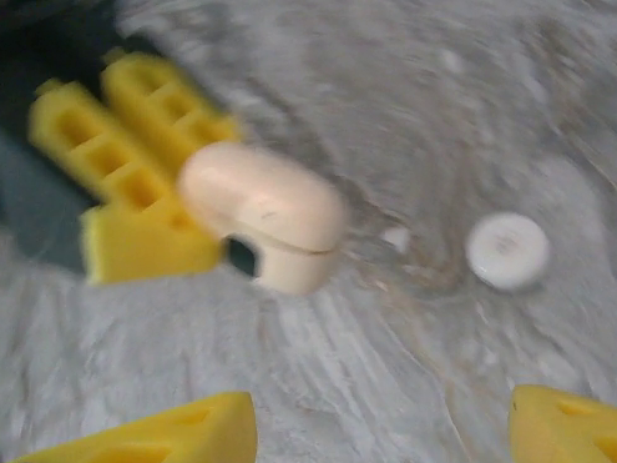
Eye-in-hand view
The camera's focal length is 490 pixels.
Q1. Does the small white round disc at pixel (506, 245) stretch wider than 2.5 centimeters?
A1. Yes.

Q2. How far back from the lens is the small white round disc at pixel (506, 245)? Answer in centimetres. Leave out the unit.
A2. 29.7

